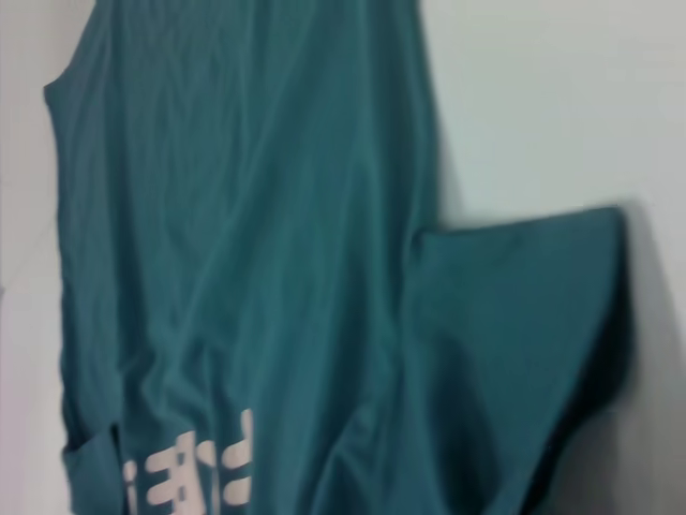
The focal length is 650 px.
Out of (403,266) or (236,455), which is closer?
(403,266)

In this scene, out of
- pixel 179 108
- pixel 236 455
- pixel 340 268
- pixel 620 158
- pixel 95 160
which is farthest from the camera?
pixel 95 160

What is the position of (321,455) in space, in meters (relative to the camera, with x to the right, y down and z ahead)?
(-0.013, 0.090, 0.302)

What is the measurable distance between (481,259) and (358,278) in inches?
2.70

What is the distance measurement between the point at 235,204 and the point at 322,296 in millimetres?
97

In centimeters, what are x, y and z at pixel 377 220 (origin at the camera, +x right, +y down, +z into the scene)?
(1.2, -1.8, 28.3)

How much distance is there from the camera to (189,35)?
1.548 feet

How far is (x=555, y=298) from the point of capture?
218mm

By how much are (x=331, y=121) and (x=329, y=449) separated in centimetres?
15.6

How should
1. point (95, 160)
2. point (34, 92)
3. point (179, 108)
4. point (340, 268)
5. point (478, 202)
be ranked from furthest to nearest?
point (34, 92)
point (95, 160)
point (179, 108)
point (340, 268)
point (478, 202)

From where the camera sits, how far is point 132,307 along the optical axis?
1.633ft

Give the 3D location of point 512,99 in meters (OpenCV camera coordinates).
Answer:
(0.060, -0.060, 0.241)

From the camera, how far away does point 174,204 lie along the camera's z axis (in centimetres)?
46.7

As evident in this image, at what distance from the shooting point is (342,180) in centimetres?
30.7

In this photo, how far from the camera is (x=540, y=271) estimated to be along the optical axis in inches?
8.76

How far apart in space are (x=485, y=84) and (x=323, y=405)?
0.158m

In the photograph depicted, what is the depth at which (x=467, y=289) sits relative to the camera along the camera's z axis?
246 mm

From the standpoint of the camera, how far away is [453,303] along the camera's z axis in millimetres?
250

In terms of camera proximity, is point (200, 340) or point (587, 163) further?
point (200, 340)

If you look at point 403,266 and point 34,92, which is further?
point 34,92

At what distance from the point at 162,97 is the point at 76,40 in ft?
0.945

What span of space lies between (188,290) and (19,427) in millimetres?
496

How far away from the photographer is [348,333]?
0.967ft
